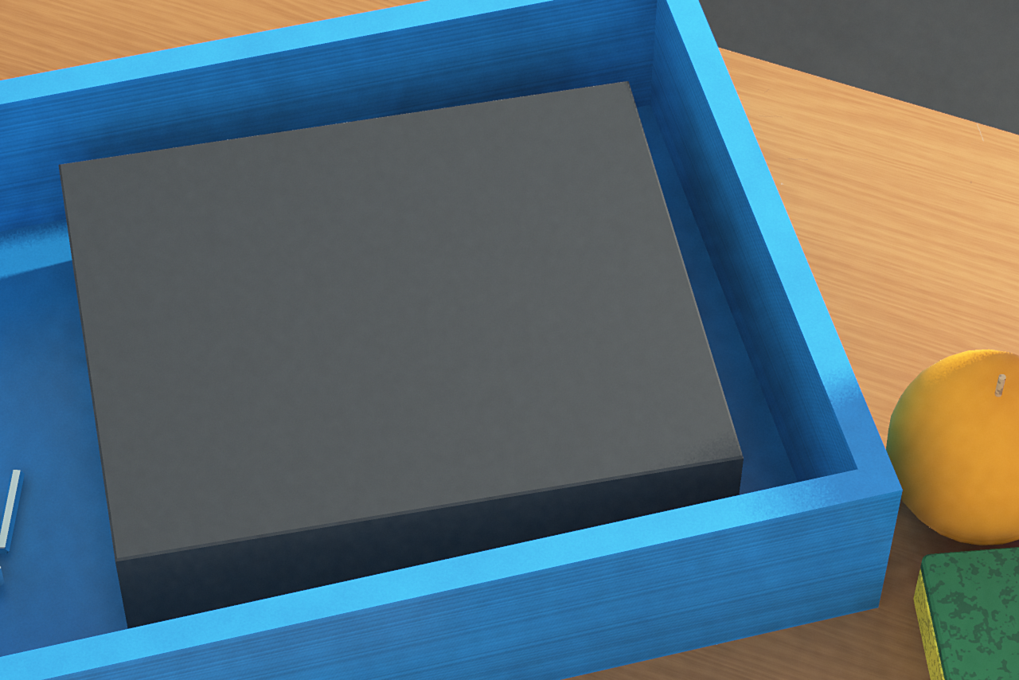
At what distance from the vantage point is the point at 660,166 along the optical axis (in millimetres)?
1158

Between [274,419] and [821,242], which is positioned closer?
[274,419]

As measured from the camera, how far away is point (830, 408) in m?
1.002

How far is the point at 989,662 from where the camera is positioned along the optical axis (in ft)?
3.257

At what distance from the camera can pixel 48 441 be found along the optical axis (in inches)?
42.34

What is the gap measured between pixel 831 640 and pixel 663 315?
13.0cm

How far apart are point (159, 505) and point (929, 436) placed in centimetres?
26.9

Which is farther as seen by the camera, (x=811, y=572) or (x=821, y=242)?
(x=821, y=242)

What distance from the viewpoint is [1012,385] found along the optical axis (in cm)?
101.8

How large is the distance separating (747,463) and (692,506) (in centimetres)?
10.2

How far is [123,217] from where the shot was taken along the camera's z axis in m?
1.066

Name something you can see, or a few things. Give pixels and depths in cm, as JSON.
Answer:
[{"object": "box", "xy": [387, 346], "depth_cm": 103.2}]

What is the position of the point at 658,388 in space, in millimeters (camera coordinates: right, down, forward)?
(53, 17, 1021)

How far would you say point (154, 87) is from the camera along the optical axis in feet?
3.591

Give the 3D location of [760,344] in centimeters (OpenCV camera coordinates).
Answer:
(9.3, 0.2, 107.9)

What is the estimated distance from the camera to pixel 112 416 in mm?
1012

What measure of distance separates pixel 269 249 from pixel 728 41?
1.432 m

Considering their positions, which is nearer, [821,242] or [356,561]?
[356,561]
